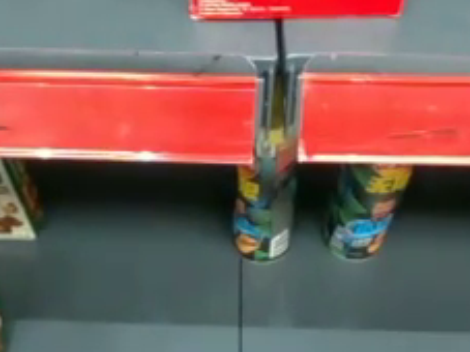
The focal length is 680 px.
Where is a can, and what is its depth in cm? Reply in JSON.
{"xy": [373, 185], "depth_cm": 66.5}
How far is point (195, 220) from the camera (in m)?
0.786
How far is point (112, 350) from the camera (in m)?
0.687
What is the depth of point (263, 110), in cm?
31.2
